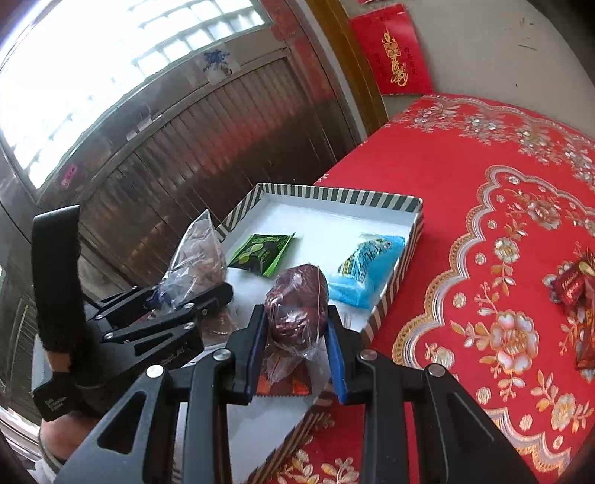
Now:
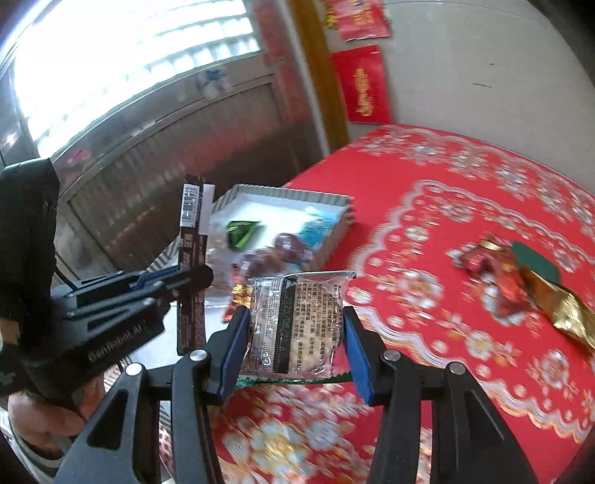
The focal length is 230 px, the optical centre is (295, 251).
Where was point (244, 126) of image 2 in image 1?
[262, 110]
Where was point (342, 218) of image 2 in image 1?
[414, 233]
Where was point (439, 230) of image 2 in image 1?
[529, 244]
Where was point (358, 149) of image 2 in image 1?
[405, 125]
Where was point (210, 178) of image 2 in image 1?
[227, 177]
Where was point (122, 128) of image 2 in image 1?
[117, 132]
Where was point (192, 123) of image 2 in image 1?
[197, 114]
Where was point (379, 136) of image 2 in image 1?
[424, 108]
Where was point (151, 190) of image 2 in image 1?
[162, 197]
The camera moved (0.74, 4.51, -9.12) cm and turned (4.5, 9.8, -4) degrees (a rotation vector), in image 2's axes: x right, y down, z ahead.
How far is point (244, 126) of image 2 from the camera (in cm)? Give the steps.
Match in image 1: (262, 110)
Lens distortion: too large to triangulate
Estimated depth ≈ 53.3 cm
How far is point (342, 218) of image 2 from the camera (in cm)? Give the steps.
Match in image 1: (414, 233)
Lens distortion: too large to triangulate
Estimated depth ≈ 26.6 cm
